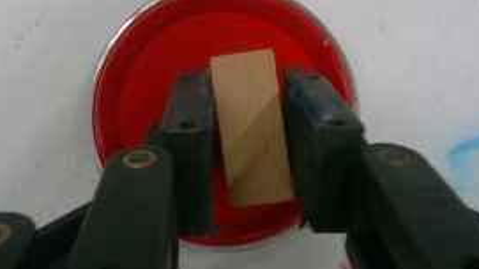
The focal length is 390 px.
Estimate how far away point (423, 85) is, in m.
0.124
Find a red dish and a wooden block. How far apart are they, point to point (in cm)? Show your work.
Red dish: at (216, 18), depth ≈ 11.5 cm
Wooden block: at (243, 71), depth ≈ 8.9 cm
Difference across the image ≈ 2.1 cm
Depth difference = 11.5 − 8.9 = 2.6 cm
Straight-line distance = √(difference across the image² + depth difference²) = √(2.1² + 2.6²) = 3.3 cm
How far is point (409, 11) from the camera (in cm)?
12.5
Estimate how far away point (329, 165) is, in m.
0.077
